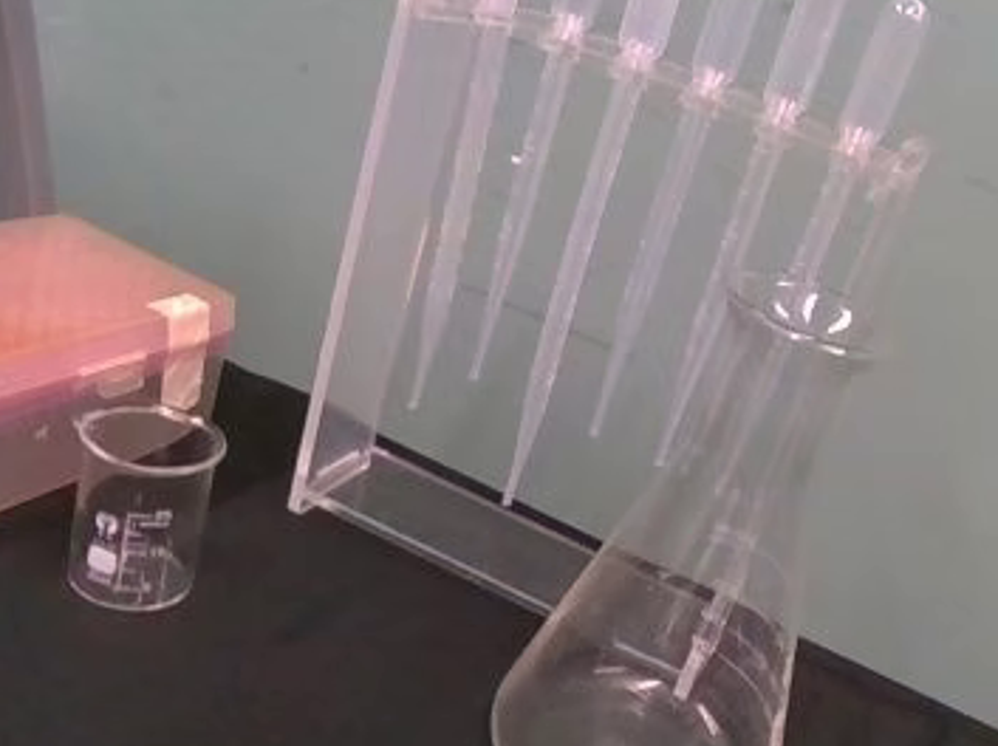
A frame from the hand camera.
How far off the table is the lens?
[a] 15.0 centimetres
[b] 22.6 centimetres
b

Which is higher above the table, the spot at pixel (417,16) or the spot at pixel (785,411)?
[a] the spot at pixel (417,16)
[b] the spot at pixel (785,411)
a

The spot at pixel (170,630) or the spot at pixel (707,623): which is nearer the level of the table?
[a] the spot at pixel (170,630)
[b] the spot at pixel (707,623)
a

